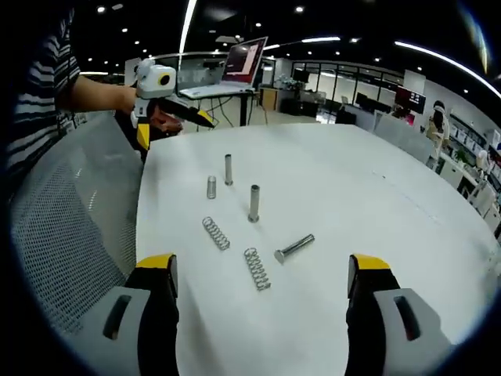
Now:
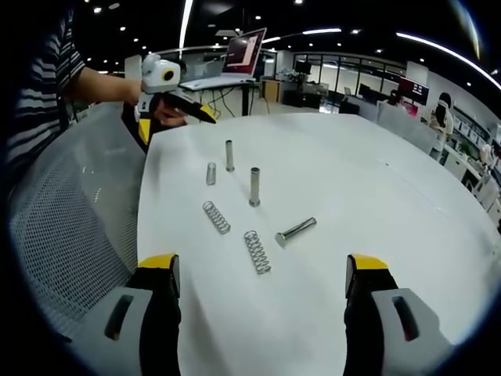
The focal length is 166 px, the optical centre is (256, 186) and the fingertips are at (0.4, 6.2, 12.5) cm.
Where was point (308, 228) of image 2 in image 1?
[306, 245]
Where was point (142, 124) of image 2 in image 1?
[141, 129]
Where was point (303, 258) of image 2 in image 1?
[301, 274]
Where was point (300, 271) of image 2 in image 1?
[298, 287]
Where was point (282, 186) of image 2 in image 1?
[281, 202]
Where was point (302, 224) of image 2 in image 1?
[301, 241]
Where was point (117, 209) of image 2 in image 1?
[115, 220]
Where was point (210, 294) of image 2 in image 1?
[211, 308]
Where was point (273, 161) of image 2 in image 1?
[272, 175]
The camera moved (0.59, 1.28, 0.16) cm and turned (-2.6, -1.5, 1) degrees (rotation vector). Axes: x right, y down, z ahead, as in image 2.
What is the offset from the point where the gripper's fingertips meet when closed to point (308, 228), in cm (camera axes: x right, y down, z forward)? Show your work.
Same point in image 1: (306, 245)
Lens distortion: small
Without the rotation = (306, 245) rotated by (2.6, 1.5, -1) degrees = (311, 236)
Shift in y = 236 - 228 = 8 px, too small to triangulate
Depth by eye ≈ 20.9 cm
Right of the camera ≈ 6.8 cm
Down from the camera ≈ 5.6 cm
From the fingertips = (right, down, depth) - fingertips = (6.8, 5.6, 20.9) - (0.4, 6.2, 12.5) = (6.4, -0.6, 8.4) cm
If I closed now, would that point be between the fingertips? no
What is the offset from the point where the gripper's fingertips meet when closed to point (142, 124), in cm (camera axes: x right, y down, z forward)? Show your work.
Same point in image 1: (141, 129)
Lens distortion: too large to triangulate
Depth by eye ≈ 20.6 cm
Right of the camera ≈ -18.4 cm
Down from the camera ≈ -9.8 cm
From the fingertips = (right, down, depth) - fingertips = (-18.4, -9.8, 20.6) - (0.4, 6.2, 12.5) = (-18.8, -16.0, 8.1) cm
If I closed now, would that point be between the fingertips? no
